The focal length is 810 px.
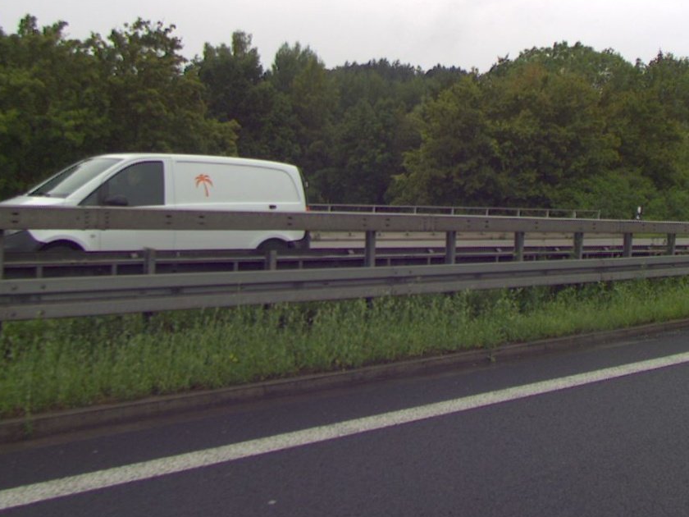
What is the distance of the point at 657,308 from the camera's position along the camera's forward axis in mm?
11452

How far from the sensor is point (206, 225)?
7.51 metres

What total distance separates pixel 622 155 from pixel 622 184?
4.85 metres

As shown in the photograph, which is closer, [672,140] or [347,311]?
[347,311]

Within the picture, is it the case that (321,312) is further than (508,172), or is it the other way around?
(508,172)

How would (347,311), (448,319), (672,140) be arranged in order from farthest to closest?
1. (672,140)
2. (448,319)
3. (347,311)

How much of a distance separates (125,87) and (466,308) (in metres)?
22.1

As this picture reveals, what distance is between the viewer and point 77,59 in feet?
91.8

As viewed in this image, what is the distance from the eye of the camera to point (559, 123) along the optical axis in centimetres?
4330

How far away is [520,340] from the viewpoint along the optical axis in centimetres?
940

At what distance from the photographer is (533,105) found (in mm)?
43759

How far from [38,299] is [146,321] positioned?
0.99m

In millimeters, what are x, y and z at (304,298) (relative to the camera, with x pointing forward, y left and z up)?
(8025, 384, -369)

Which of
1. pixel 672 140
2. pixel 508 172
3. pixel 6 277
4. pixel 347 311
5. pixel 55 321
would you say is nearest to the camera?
pixel 6 277

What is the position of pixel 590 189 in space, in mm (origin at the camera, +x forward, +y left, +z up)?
(43881, -13350, 3625)

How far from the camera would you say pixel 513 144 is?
42.5 metres

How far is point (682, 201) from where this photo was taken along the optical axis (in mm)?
47450

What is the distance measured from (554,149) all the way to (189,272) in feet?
129

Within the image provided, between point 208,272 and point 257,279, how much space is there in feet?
1.68

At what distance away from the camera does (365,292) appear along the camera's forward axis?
8501mm

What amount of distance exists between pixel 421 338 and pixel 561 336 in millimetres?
2238

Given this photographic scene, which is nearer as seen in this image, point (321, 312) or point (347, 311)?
point (321, 312)

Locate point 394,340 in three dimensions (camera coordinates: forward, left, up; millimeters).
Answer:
(8258, -516, -786)
